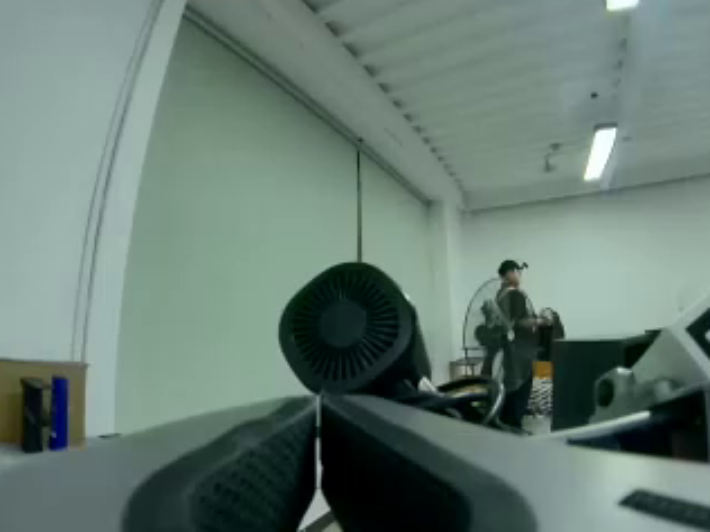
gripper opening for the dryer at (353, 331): 0.07 m
